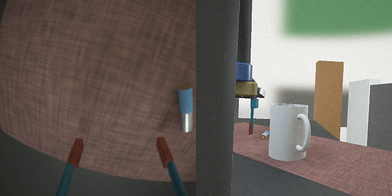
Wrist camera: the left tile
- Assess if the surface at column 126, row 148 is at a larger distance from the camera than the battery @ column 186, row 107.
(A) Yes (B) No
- A
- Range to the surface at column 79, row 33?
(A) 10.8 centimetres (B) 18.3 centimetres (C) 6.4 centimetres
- A
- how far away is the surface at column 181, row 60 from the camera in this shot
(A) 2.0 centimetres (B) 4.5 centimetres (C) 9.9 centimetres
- C
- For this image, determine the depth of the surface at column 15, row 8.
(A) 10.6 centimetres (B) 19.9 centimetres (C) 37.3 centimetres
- A
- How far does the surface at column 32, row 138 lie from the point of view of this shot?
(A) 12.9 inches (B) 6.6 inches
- B
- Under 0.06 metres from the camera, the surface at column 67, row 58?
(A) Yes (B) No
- B
